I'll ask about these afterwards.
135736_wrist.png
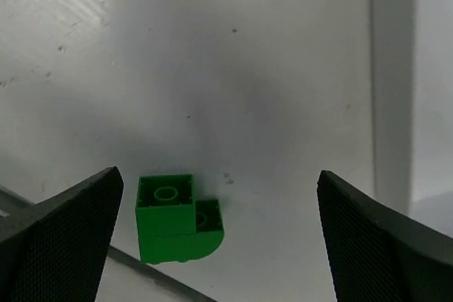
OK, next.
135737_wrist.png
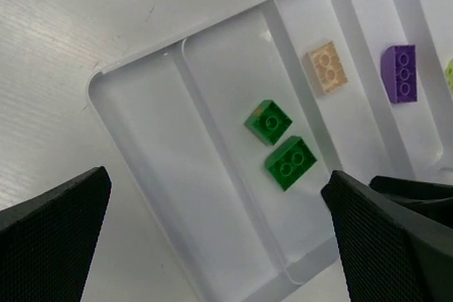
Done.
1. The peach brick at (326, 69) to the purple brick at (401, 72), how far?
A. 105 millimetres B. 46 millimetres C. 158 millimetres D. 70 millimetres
A
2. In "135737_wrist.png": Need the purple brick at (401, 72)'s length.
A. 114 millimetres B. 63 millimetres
B
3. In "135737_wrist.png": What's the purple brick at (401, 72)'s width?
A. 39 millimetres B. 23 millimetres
A
